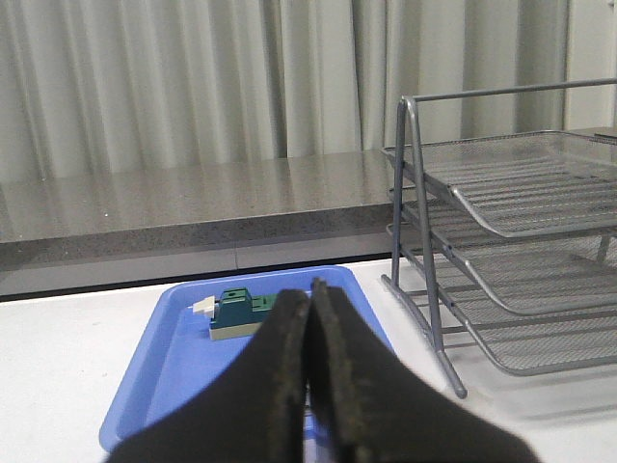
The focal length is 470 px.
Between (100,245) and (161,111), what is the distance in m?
0.558

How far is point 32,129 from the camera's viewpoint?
3.872ft

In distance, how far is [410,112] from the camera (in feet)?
1.568

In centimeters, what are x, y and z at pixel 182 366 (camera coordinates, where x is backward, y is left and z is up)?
(-50.5, 13.3, -16.2)

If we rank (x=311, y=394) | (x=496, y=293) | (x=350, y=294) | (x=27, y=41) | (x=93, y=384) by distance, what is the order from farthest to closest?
(x=27, y=41) → (x=350, y=294) → (x=93, y=384) → (x=496, y=293) → (x=311, y=394)

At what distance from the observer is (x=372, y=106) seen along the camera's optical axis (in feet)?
3.931

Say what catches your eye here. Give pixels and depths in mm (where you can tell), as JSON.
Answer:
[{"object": "green block", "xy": [240, 310], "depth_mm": 546}, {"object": "rack", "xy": [511, 251]}, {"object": "blue tray", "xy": [183, 359], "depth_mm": 519}]

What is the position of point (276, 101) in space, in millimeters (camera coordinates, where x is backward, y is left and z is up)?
(-1216, 84, 282)

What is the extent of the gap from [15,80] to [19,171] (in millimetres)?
217

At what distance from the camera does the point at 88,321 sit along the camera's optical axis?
62.8cm

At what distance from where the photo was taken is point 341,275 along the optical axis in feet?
2.111

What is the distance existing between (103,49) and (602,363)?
116.1 centimetres

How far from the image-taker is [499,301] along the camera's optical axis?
14.24 inches

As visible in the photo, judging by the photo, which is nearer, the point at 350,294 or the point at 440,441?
the point at 440,441

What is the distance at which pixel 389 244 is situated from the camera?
76.1 centimetres

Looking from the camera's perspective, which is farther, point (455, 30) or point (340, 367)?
point (455, 30)

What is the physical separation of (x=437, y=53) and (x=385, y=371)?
1.215 meters

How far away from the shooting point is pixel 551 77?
3.959 ft
